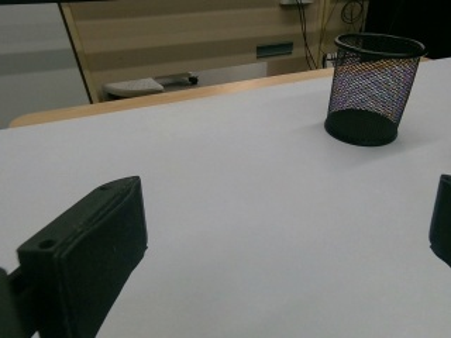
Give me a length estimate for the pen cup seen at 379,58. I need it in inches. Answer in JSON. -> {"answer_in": 4.9}
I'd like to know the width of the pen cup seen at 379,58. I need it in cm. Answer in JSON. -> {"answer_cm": 7.6}
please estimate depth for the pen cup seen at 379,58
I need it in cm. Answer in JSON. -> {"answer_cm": 27.9}
